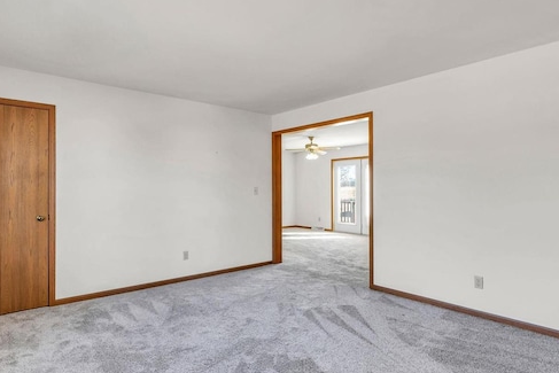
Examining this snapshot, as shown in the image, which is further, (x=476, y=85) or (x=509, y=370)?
(x=476, y=85)

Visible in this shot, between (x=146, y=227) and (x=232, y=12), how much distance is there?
290 cm

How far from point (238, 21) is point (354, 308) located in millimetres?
2860

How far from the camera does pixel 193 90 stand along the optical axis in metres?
4.21

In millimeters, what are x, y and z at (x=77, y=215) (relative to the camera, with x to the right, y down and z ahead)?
(-2209, 312, 3749)

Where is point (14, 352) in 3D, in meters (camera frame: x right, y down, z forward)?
(-1.98, 1.24, 2.55)

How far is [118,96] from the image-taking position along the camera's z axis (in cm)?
406

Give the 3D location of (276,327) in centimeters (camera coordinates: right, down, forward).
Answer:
(-4, 123, 307)

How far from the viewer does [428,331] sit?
3073mm

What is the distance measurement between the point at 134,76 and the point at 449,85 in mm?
3260

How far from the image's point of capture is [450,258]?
3.65 m

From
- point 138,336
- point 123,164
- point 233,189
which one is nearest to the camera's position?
point 138,336

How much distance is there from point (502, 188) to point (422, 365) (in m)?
1.81

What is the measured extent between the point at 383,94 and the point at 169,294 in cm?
343

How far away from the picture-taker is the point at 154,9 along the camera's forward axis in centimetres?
230

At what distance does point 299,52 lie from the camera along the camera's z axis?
3.07m

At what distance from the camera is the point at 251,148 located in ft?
17.9

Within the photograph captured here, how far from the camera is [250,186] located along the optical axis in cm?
544

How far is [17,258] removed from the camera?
341cm

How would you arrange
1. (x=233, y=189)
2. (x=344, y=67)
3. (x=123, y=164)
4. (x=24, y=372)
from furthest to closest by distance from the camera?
(x=233, y=189) → (x=123, y=164) → (x=344, y=67) → (x=24, y=372)

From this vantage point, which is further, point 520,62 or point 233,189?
point 233,189

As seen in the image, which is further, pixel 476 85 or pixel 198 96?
pixel 198 96

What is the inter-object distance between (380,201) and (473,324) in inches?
61.2
